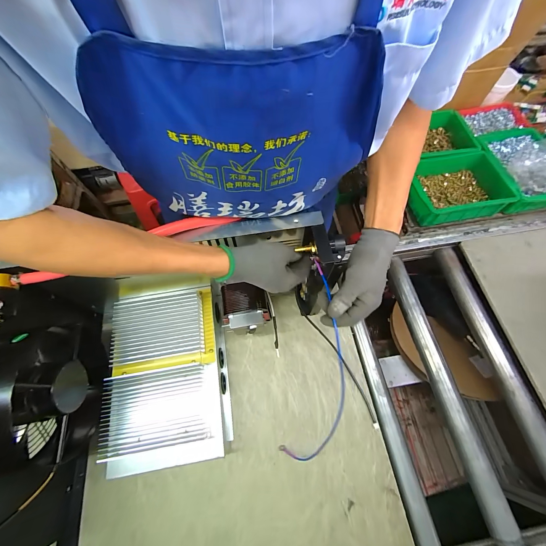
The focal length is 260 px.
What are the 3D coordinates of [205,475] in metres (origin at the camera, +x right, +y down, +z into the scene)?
(-0.126, 0.380, 0.493)

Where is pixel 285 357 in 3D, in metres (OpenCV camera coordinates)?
(0.028, 0.188, 0.583)

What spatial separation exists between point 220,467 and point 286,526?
0.495ft

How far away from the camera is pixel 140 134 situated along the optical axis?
8.95 inches

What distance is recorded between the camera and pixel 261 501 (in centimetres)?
47.4

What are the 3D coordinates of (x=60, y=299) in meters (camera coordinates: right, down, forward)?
(-0.412, 0.052, 0.510)

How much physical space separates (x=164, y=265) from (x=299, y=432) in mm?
429

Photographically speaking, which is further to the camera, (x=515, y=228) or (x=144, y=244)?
(x=515, y=228)

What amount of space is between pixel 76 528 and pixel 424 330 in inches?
31.41

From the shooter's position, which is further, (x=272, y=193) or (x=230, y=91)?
(x=272, y=193)

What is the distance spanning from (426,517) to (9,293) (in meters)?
0.797

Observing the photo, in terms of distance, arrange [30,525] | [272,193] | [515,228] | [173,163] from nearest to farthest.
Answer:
[173,163]
[272,193]
[30,525]
[515,228]

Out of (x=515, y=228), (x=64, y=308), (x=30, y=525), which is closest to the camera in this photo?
(x=30, y=525)

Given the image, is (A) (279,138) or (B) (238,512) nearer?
(A) (279,138)

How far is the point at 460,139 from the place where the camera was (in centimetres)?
79.1

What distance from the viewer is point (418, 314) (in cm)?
64.3

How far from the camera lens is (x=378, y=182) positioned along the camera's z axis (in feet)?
1.260

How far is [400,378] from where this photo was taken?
0.786 m

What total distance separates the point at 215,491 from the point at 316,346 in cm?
33.0

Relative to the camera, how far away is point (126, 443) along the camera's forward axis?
42.2 cm

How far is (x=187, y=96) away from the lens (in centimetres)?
18.4

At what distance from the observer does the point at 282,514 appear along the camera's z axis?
466mm

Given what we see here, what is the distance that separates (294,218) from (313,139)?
0.481 feet
